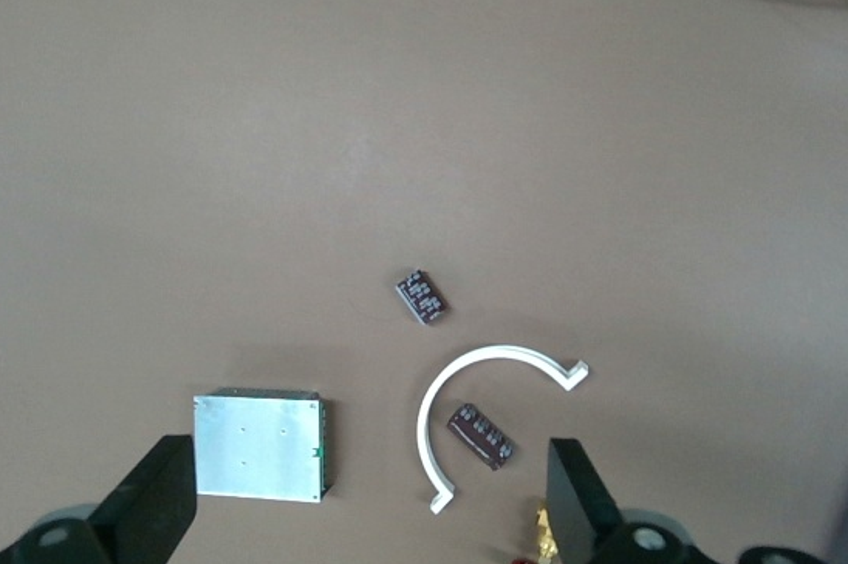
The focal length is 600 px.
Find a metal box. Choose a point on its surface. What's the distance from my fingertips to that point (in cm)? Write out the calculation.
Where the fingertips would meet: at (371, 470), depth ≈ 16.4 cm
Metal box: at (257, 438), depth ≈ 57.9 cm
Ahead = object depth - fingertip depth = 57.9 - 16.4 = 41.5 cm
Right of the fingertips ≈ -13.6 cm
Down from the fingertips ≈ 12.5 cm
Total distance = sqrt(ahead^2 + right^2 + down^2) = sqrt(41.5^2 + (-13.6)^2 + 12.5^2) = 45.4 cm
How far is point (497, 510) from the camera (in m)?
0.58
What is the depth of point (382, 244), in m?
0.60
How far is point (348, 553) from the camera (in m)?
0.60
